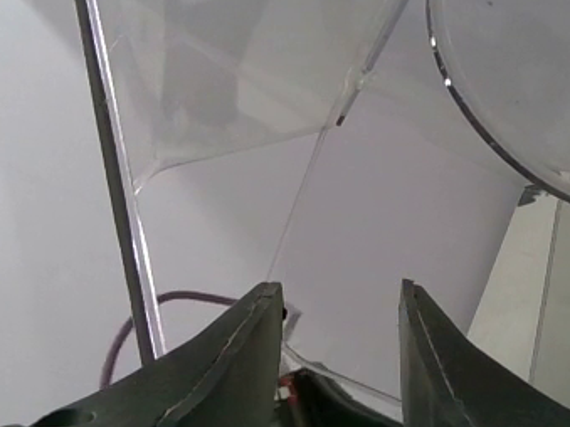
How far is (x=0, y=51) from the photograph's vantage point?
3.244ft

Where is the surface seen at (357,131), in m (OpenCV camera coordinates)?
(0.113, -0.126, 1.015)

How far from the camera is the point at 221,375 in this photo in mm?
92

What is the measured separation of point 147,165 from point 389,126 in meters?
0.367

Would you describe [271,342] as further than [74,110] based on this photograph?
No

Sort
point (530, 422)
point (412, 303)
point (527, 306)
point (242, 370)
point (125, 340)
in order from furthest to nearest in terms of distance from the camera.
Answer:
point (125, 340) > point (527, 306) > point (412, 303) > point (242, 370) > point (530, 422)

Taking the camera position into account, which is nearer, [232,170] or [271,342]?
[271,342]

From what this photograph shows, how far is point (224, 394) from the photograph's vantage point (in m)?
0.092

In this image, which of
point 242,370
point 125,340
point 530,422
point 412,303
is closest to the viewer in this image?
point 530,422

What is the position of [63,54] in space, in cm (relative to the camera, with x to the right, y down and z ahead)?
(-31.5, -22.8, 99.2)

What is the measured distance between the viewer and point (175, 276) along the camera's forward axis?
97.6cm

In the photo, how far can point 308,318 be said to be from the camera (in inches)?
38.58

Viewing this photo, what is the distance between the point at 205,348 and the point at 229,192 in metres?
0.894

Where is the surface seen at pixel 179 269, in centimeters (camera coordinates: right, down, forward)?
(-15.0, 8.2, 97.7)

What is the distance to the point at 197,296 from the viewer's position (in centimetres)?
96.5

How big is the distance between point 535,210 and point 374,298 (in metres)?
0.272

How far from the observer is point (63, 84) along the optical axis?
98.6cm

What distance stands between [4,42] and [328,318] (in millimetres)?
610

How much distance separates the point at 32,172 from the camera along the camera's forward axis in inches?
38.05

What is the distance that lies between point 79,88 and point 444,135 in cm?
53.3

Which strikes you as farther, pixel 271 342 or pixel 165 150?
pixel 165 150

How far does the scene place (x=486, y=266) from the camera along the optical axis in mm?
1002

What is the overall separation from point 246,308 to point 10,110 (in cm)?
94.4
